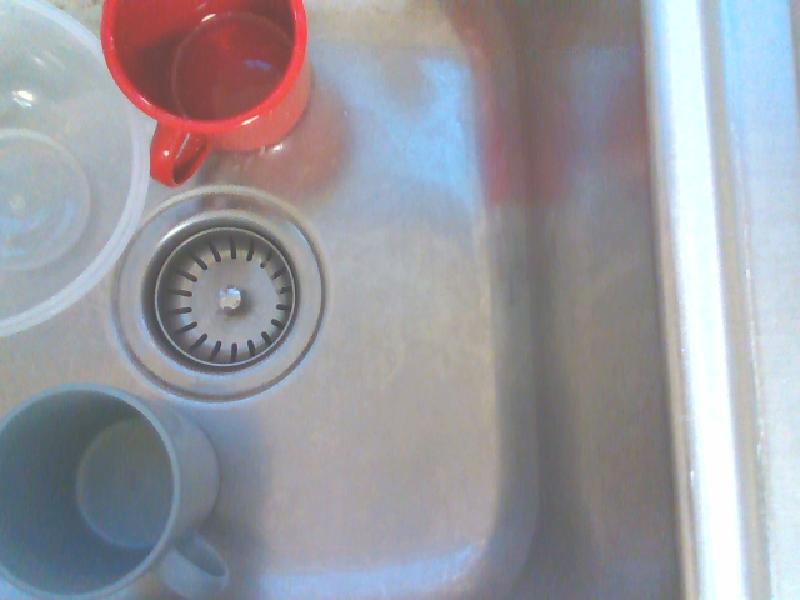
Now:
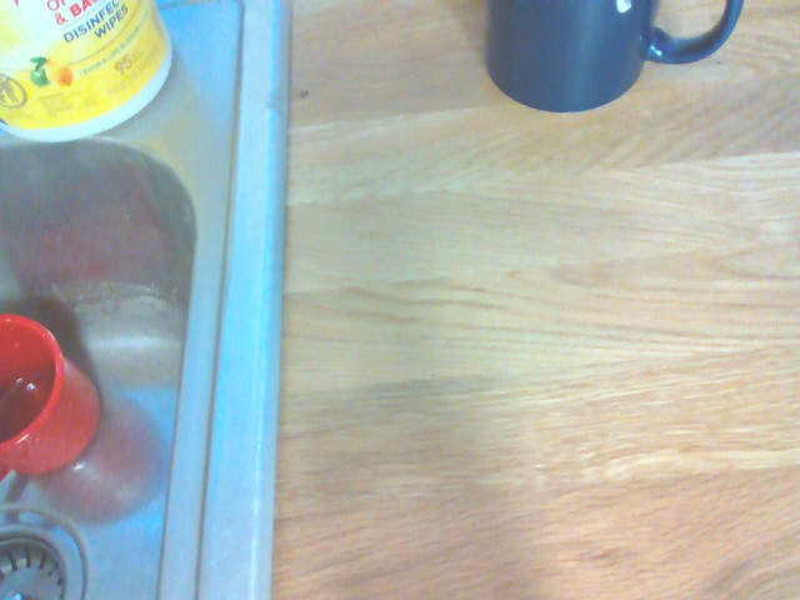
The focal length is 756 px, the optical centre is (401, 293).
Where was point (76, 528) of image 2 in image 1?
[301, 216]
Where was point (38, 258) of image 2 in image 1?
out of view
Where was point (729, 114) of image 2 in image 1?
out of view
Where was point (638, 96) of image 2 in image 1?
out of view
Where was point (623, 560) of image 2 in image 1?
out of view
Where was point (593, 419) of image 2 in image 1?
out of view
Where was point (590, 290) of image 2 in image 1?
out of view
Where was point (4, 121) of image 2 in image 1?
out of view
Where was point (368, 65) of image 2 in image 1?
out of view
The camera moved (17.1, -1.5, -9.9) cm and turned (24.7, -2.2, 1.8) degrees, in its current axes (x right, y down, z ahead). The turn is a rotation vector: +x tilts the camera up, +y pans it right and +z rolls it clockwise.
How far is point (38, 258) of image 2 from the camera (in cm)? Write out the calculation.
In image 1: out of view, so can't triangulate
Estimated depth: about 47.8 cm
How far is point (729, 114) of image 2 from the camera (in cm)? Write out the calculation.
In image 1: out of view, so can't triangulate
Estimated depth: about 37.2 cm
